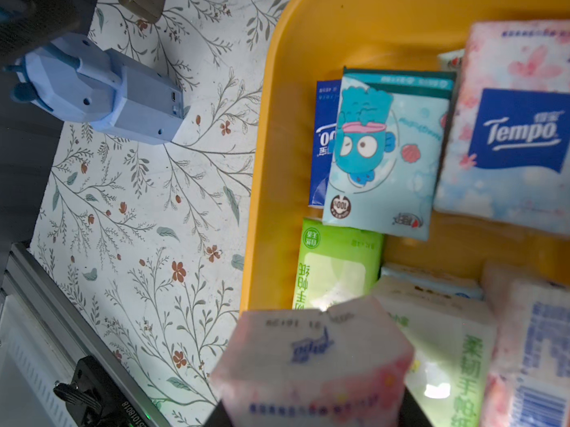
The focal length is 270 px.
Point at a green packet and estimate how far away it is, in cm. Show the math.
Location: (339, 260)
Edges: (298, 263), (378, 273)
Apparent span = sqrt((378 - 298)^2 + (273 - 263)^2) = 81 px
True span ≈ 4.9 cm
Distance = focal length * true span / apparent span = 270 * 4.9 / 81 = 16.3 cm
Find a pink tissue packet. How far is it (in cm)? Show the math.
Location: (309, 371)
Edges: (210, 380), (403, 380)
Apparent span = 403 - 210 = 193 px
True span ≈ 4.7 cm
Distance = focal length * true span / apparent span = 270 * 4.7 / 193 = 6.6 cm
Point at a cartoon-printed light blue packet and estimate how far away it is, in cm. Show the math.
Location: (393, 108)
Edges: (336, 139), (439, 156)
Apparent span = sqrt((439 - 336)^2 + (156 - 139)^2) = 104 px
True span ≈ 4.8 cm
Distance = focal length * true span / apparent span = 270 * 4.8 / 104 = 12.5 cm
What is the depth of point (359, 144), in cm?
13.0
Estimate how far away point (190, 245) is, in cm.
24.9
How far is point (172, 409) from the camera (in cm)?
25.8
